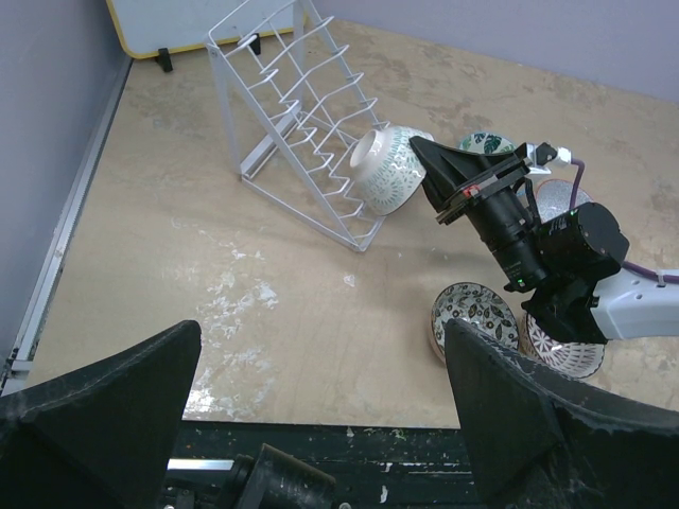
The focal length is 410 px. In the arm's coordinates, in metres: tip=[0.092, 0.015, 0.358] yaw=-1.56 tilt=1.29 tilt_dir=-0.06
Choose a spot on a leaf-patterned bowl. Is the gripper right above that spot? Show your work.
Leaf-patterned bowl: at (472, 302)
Spot straight below the gripper: (262, 416)
Error right in the picture ≈ 0.259 m
Error up in the picture ≈ 0.140 m
Picture right, in the arm's axes = (cos(yaw), sin(yaw)) = (cos(-1.56), sin(-1.56)) = (0.011, -1.000)
Picture up, in the arm's axes = (-sin(yaw), cos(yaw)) = (1.000, 0.011)
Move = error right × picture right + error up × picture up = 0.259 × (0.011, -1.000) + 0.140 × (1.000, 0.011) = (0.143, -0.257) m
Goal = tip + move = (0.092, 0.015) + (0.143, -0.257) = (0.235, -0.242) m
Distance to move = √(0.143² + (-0.257)²) = 0.294 m
Lined up (within 0.02 m)? 0.294 ≥ 0.02, so no
